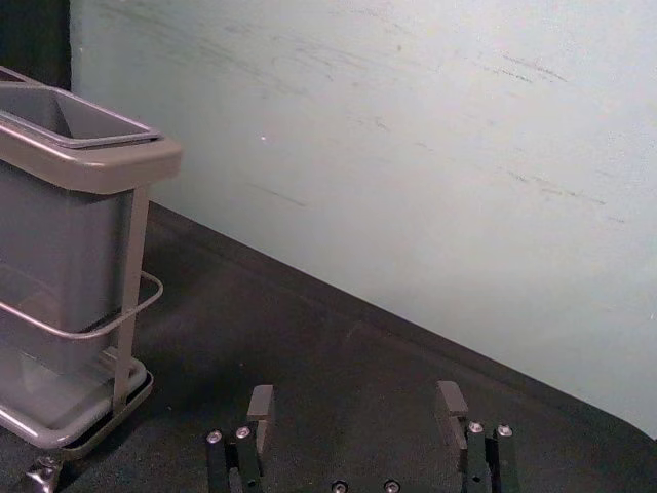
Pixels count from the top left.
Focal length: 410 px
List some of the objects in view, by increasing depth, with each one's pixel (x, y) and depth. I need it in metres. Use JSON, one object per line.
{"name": "gray plastic bin", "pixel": [71, 166], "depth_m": 0.138}
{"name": "gray rolling cart", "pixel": [76, 175], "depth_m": 0.139}

